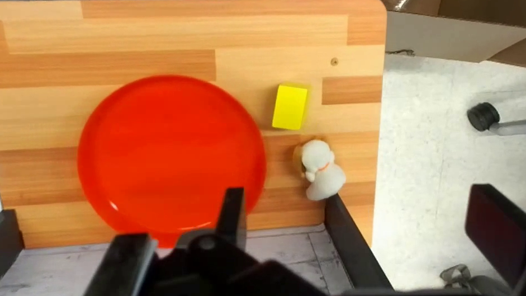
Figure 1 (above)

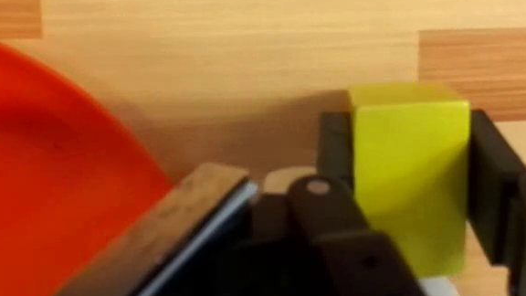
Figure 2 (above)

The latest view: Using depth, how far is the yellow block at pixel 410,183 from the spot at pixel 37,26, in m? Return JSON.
{"answer_m": 0.108}
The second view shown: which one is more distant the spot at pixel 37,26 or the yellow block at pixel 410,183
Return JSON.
{"answer": "spot at pixel 37,26"}
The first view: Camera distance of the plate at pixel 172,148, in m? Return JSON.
{"answer_m": 0.426}
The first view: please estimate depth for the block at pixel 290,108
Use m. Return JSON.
{"answer_m": 0.400}
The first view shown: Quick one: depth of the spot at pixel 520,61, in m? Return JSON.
{"answer_m": 0.660}
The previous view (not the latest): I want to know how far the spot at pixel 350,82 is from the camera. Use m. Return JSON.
{"answer_m": 0.420}
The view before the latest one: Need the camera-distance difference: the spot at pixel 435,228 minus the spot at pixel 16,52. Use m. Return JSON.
{"answer_m": 0.706}
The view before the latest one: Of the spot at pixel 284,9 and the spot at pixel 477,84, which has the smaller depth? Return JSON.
{"answer": "spot at pixel 284,9"}
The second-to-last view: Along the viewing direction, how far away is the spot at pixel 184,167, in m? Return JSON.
{"answer_m": 0.432}
